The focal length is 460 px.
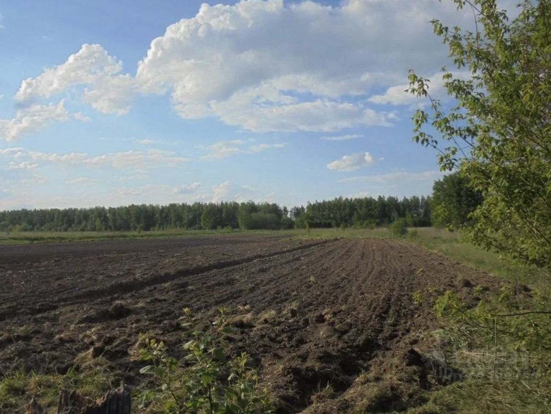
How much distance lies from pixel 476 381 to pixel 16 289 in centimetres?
1428

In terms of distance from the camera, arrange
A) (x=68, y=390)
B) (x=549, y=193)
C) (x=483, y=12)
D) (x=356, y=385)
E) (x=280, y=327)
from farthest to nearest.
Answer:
(x=280, y=327) → (x=356, y=385) → (x=483, y=12) → (x=549, y=193) → (x=68, y=390)

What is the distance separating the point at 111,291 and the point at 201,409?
11.7m

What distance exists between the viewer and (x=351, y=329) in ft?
31.5

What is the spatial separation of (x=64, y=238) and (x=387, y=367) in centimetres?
5652

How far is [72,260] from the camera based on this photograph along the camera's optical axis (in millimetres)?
26559

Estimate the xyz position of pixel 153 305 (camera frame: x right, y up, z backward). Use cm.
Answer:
(-333, -267, -1237)

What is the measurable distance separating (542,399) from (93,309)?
9671 mm

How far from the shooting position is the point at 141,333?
859cm

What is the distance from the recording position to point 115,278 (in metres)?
18.0

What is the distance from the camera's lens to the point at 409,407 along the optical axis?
5560 mm

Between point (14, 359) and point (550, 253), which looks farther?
point (14, 359)

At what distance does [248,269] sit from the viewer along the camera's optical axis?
22201mm

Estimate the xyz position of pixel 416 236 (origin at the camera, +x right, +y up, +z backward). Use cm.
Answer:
(1619, -343, -5244)

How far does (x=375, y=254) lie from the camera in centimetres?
3154

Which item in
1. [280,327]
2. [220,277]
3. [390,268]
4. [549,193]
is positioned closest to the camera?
[549,193]

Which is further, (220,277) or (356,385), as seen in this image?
(220,277)

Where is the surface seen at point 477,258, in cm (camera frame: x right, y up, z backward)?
(1109, -283, -2520)

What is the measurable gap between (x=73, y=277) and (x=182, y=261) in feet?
26.6

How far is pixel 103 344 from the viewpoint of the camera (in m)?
8.06

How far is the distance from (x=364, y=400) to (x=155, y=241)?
5266 centimetres

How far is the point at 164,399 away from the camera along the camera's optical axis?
5.53 meters

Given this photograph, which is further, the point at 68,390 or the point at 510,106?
the point at 510,106
